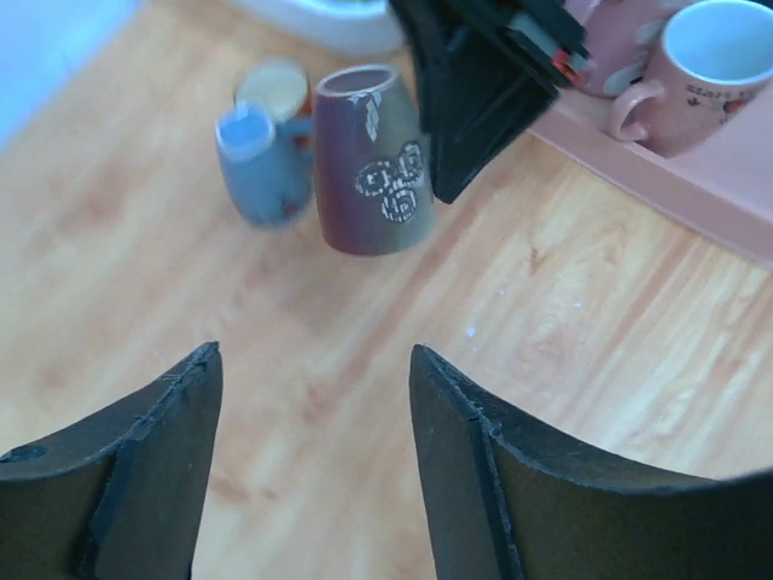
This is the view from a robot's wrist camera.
> To avoid crossing, the arm entering from the image's right edge should take which object, the blue mug at (262, 160) or the pink patterned mug at (617, 39)?
the pink patterned mug
> Would choosing the blue mug at (262, 160) be an error if the request was for whichever of the blue mug at (262, 160) and the pink patterned mug at (617, 39) is further right in the image?
yes
